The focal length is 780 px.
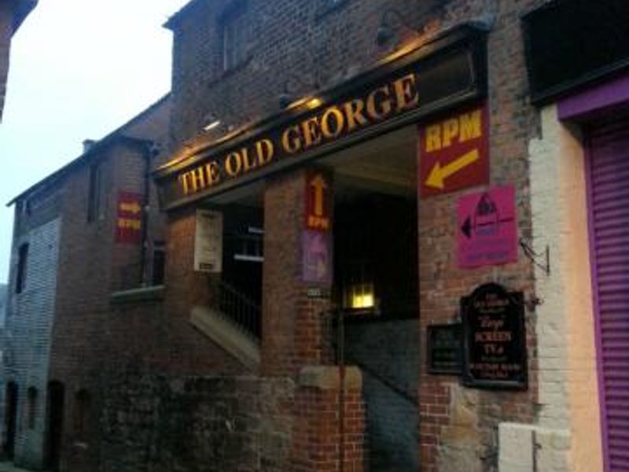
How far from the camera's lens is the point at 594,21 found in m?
5.79

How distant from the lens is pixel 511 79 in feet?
21.8

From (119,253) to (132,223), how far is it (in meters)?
0.70

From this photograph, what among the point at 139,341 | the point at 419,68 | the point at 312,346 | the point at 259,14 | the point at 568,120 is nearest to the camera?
the point at 568,120

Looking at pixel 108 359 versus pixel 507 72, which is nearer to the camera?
pixel 507 72

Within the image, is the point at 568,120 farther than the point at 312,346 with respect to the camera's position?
No

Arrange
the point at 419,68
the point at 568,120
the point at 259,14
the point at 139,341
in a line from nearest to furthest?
the point at 568,120 → the point at 419,68 → the point at 259,14 → the point at 139,341

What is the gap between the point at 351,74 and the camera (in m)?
8.68

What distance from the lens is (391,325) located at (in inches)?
431

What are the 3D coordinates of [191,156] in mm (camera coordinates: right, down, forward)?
(-1767, -1135, 11211)

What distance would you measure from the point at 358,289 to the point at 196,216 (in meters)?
2.85

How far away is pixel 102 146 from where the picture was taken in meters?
16.8

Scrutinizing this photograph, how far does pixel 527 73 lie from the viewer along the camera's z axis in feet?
21.2

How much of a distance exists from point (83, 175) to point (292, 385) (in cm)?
1065

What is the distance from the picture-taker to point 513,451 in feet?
20.0

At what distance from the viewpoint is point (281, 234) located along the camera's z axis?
9.44 metres

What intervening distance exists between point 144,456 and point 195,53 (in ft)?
20.3

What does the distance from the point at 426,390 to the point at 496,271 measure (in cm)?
131

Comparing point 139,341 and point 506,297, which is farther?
point 139,341

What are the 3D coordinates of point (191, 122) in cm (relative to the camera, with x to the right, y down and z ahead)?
(-188, -173, 1192)

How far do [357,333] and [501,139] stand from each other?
558cm

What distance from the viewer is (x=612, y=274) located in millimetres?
5914

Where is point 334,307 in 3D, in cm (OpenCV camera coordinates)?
(30, 105, 1156)
